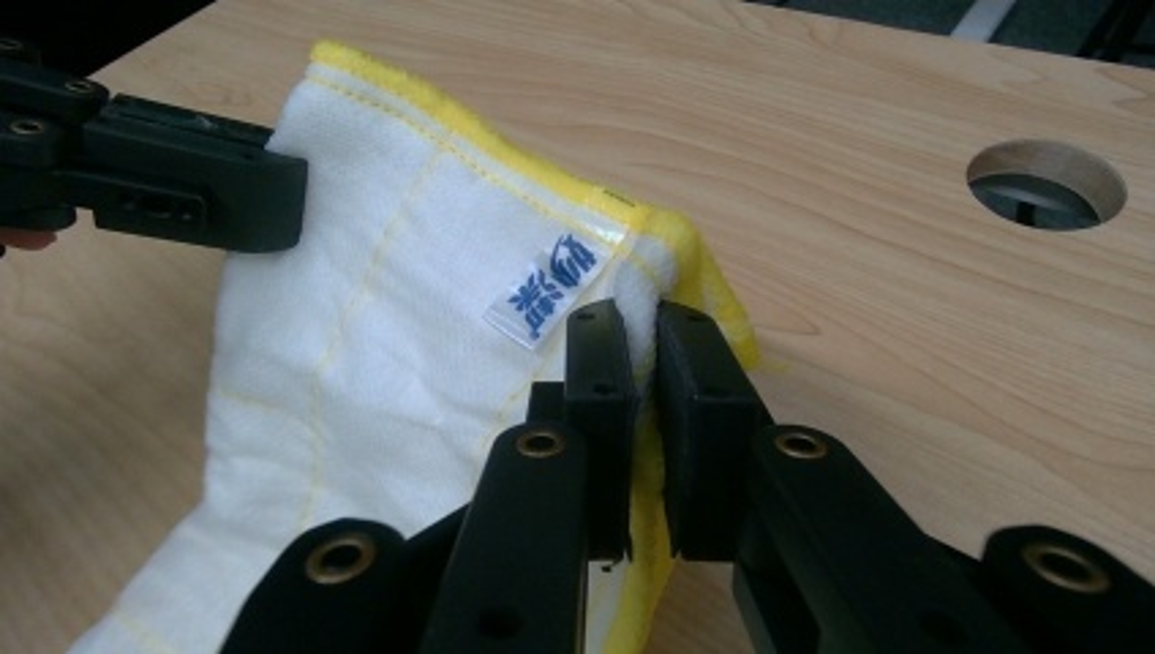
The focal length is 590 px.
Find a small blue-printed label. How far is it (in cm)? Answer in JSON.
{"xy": [527, 312], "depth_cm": 10.0}
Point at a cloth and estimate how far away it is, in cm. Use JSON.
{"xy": [390, 341], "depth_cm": 11.6}
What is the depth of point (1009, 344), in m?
0.186
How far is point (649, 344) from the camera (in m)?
0.095
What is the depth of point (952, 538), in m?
0.156
